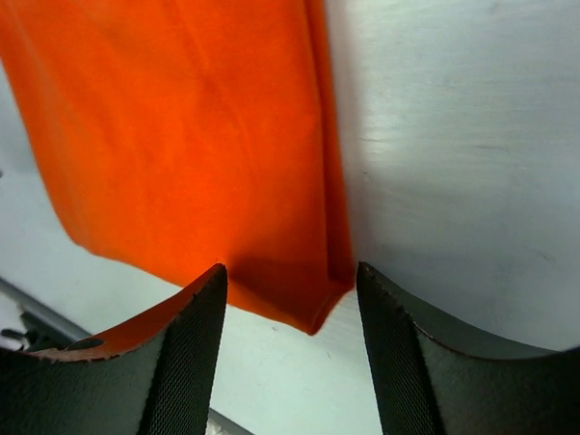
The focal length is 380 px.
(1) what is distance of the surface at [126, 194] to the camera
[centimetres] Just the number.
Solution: 19.8
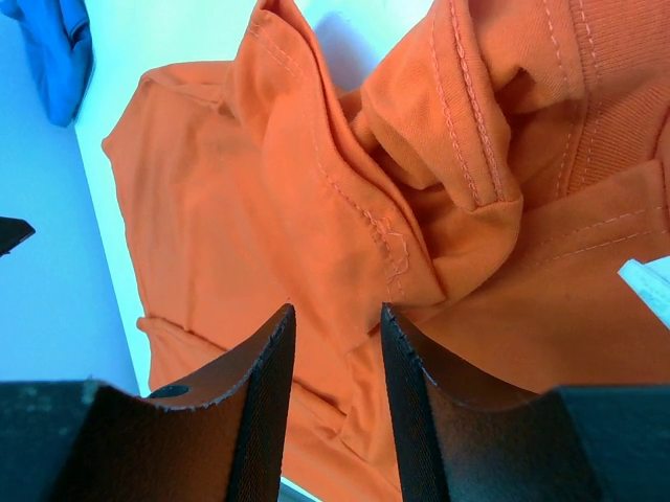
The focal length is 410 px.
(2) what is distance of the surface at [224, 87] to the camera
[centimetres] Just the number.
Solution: 22.6
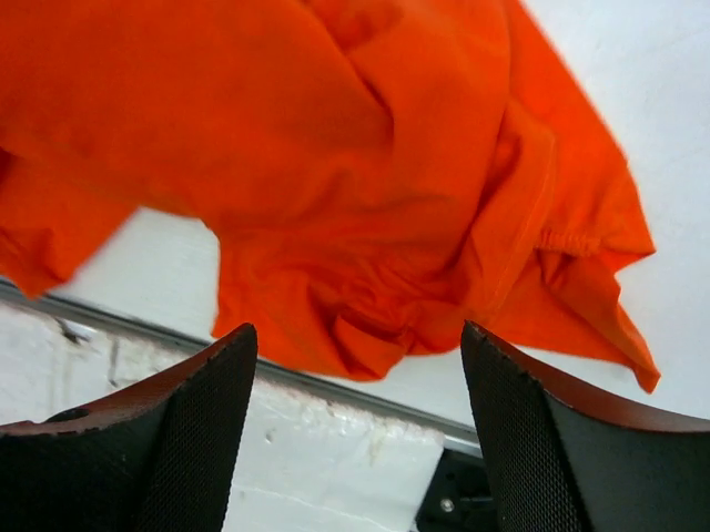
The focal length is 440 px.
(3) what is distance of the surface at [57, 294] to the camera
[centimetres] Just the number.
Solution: 30.3
